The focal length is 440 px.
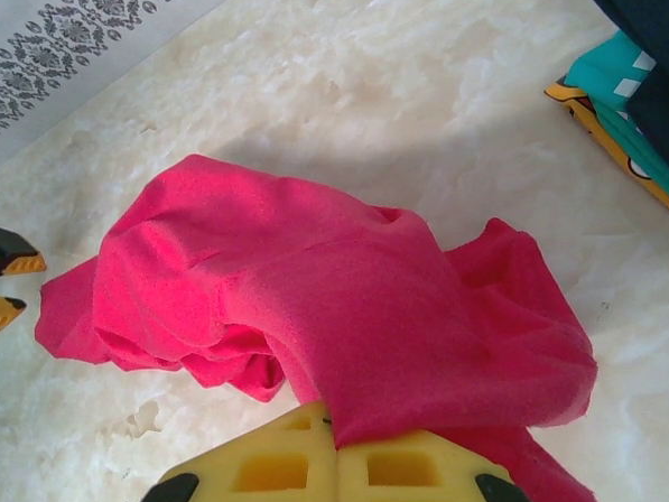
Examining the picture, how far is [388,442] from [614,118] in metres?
0.209

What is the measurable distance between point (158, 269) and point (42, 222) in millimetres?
442

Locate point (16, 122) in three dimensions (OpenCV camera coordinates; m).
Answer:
(-0.441, -0.178, 0.609)

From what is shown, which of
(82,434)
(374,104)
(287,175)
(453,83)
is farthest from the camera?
(82,434)

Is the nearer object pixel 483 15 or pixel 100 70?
pixel 483 15

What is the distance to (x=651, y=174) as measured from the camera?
208 mm

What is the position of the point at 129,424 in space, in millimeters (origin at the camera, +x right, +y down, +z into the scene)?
(-176, 148, 373)

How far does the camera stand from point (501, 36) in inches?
11.76

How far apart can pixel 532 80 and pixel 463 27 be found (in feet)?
0.240

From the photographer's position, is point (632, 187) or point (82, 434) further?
point (82, 434)

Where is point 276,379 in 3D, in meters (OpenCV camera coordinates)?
(-0.038, 0.084, 0.287)

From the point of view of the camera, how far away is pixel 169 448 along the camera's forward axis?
341 mm

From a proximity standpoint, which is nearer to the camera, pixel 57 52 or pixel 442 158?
pixel 442 158

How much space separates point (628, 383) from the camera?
208mm

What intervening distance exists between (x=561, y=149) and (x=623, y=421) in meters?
0.149

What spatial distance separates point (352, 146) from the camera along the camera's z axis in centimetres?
33.7

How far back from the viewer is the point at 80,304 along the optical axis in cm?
42.5

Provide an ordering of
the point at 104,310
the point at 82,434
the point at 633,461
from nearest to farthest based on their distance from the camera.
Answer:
the point at 633,461 → the point at 104,310 → the point at 82,434

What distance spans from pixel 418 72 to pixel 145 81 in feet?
1.177

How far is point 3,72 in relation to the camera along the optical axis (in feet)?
1.758

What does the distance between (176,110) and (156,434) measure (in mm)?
324

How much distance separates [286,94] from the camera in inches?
15.41

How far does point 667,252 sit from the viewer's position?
215 millimetres
